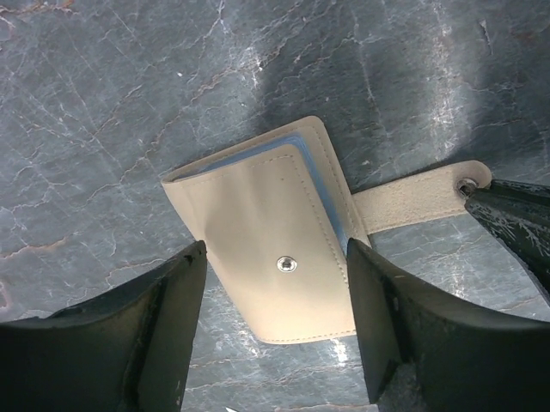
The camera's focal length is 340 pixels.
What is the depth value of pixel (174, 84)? 144 mm
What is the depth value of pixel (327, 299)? 164 mm
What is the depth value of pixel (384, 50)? 124 mm
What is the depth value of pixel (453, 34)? 118 mm
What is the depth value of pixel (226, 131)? 151 mm
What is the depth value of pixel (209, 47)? 134 mm
